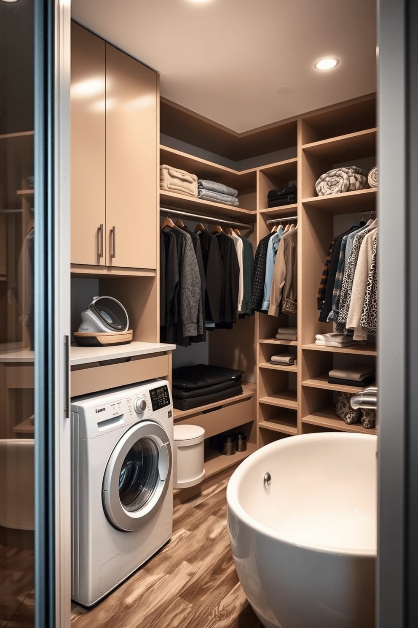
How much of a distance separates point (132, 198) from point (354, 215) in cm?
194

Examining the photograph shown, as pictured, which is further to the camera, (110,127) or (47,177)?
(110,127)

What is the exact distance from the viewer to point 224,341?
3889 mm

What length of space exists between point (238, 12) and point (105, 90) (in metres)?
0.77

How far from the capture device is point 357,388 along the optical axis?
292 centimetres

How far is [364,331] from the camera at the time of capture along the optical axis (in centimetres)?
268

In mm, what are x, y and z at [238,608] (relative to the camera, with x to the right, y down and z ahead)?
(128, 1262, 1830)

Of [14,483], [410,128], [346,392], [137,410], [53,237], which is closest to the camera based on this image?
[410,128]

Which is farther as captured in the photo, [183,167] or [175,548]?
[183,167]

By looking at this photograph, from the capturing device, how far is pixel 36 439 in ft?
4.13

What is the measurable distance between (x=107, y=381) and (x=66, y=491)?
0.72 meters

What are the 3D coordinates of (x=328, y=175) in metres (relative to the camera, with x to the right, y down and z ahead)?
(0.85, -0.99, 3.06)

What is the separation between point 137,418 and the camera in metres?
2.08

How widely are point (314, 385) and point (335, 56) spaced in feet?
6.81

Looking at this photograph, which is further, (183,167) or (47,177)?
(183,167)

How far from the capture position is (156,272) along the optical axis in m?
2.58

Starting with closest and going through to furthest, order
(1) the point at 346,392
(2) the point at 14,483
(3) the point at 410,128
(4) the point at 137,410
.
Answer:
(3) the point at 410,128, (2) the point at 14,483, (4) the point at 137,410, (1) the point at 346,392

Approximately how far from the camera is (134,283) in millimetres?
2697

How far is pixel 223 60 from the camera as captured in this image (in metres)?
2.34

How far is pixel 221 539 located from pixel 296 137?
9.66ft

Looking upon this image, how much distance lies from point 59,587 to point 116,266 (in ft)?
4.86

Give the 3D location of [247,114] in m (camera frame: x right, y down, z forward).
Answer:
(0.27, -1.43, 3.06)

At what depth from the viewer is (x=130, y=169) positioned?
2396 mm
